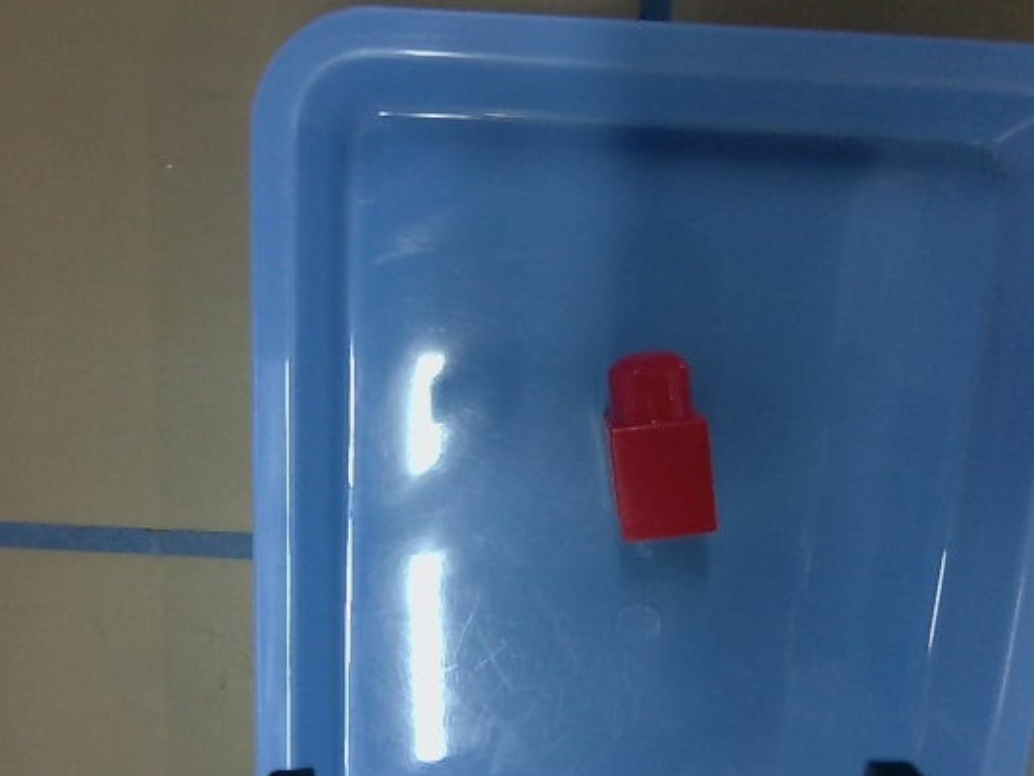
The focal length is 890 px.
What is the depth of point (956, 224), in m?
0.283
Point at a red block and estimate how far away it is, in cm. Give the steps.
Location: (657, 432)
Edge pixels: (649, 352), (669, 536)
Apparent size = sqrt((669 - 649)**2 + (536 - 352)**2) = 185 px
True size ~ 5.9 cm
Depth = focal length * true size / apparent size = 890 * 5.9 / 185 = 28.4 cm
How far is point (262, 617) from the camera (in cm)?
28.7
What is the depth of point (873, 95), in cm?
25.5
